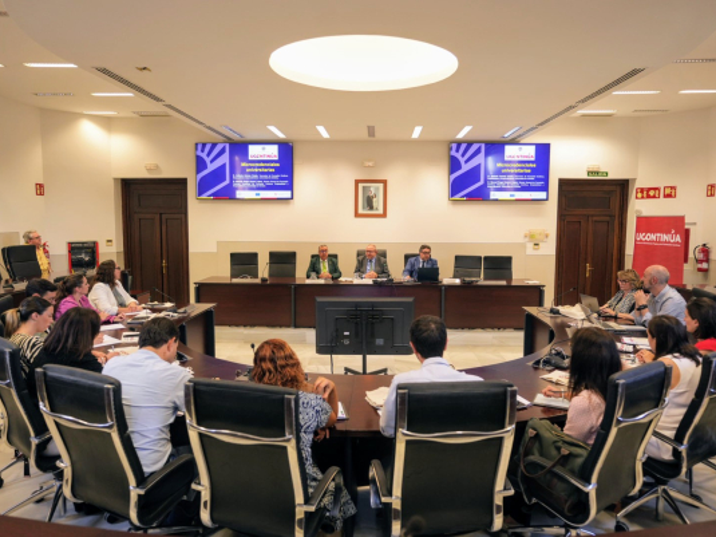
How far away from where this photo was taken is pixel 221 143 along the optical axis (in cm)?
839

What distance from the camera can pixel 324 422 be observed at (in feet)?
6.43

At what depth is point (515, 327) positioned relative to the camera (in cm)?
672

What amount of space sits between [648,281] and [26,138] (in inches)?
333

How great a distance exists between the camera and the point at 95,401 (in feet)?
5.84

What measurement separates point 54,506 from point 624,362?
10.9 ft

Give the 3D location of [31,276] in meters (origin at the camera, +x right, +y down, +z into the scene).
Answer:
(-4.41, 0.11, 6.66)

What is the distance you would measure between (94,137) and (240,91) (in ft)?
15.3

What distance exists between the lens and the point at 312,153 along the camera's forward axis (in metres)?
8.53

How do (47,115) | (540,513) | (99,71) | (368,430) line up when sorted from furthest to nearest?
(47,115), (99,71), (540,513), (368,430)

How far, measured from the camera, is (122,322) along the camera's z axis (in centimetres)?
422

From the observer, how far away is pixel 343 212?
28.2 feet

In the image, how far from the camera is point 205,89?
16.5ft

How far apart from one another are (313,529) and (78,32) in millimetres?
3613

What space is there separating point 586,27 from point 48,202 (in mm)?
8023

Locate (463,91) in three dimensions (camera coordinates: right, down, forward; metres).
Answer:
(1.09, -1.82, 5.03)

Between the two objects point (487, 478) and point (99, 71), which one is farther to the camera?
point (99, 71)

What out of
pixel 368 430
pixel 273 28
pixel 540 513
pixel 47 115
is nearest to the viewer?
pixel 368 430

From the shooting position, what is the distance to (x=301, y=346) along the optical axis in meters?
6.22

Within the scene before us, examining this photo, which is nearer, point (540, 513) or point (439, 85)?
point (540, 513)

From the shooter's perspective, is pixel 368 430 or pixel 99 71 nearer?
pixel 368 430

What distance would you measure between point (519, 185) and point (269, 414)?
7.54 metres

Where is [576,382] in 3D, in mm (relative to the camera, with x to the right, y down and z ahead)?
(967, 504, 2152)
